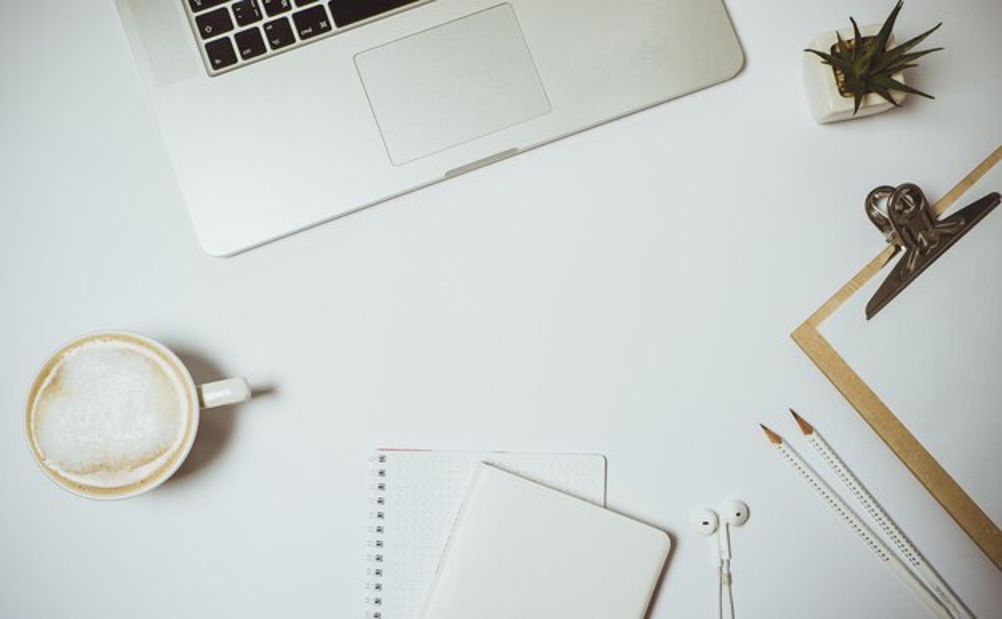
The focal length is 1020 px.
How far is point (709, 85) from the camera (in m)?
0.640
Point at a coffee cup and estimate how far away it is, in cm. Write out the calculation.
Pixel: (117, 413)
Edges: (28, 437), (245, 381)
Size in the image = sqrt((245 - 28)**2 + (437 - 381)**2) = 224 px
True size ~ 12.8 cm
Distance from the camera = focal length * true size / size in the image = 1020 * 12.8 / 224 = 58.3 cm
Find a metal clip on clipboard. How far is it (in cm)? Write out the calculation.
Pixel: (916, 234)
Edges: (866, 304), (997, 192)
Size in the image = sqrt((997 - 866)**2 + (304 - 192)**2) = 172 px
True size ~ 10.7 cm
Distance from the camera = focal length * true size / size in the image = 1020 * 10.7 / 172 = 63.5 cm
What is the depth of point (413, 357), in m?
0.633
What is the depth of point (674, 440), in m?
0.639
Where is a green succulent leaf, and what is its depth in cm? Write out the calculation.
Pixel: (909, 45)
Edges: (884, 63), (941, 24)
Size in the image = sqrt((941 - 884)**2 + (63 - 24)**2) = 69 px
True size ~ 4.1 cm
Distance from the camera = focal length * true size / size in the image = 1020 * 4.1 / 69 = 60.6 cm
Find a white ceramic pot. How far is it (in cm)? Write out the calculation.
Pixel: (829, 87)
Edges: (815, 37), (858, 117)
Size in the image = sqrt((858 - 815)**2 + (117 - 37)**2) = 91 px
True size ~ 5.6 cm
Distance from the camera = focal length * true size / size in the image = 1020 * 5.6 / 91 = 62.8 cm
